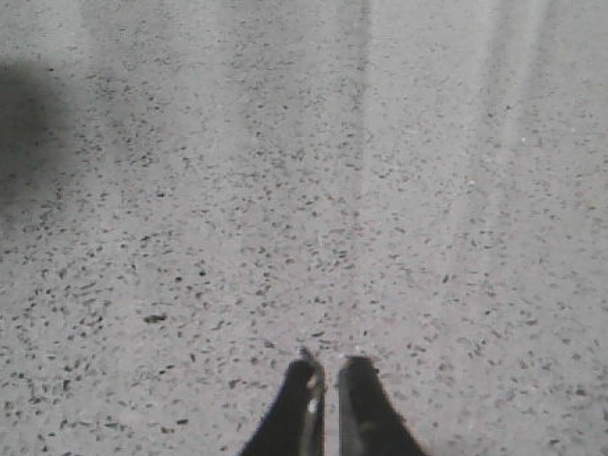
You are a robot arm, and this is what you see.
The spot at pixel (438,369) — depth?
0.171 metres, roughly.
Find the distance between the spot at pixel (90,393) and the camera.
Around 0.167 metres.
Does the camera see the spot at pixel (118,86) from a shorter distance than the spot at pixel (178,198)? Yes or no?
no
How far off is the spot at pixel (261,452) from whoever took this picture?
I'd estimate 0.083 metres.
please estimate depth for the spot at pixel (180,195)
Close to 0.240 metres.
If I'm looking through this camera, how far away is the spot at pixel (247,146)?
Its depth is about 0.270 metres.
